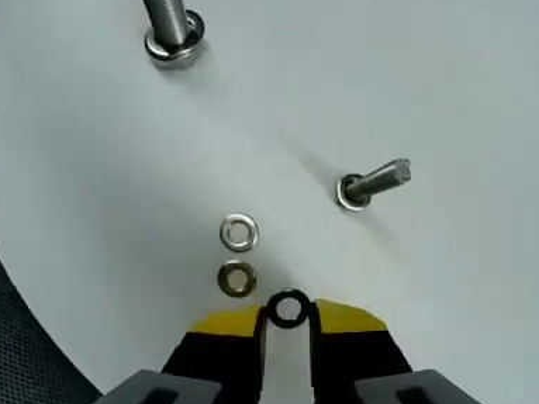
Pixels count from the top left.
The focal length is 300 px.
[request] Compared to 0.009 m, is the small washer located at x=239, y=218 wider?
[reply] Yes
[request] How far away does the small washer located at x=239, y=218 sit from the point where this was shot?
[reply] Approx. 149 mm
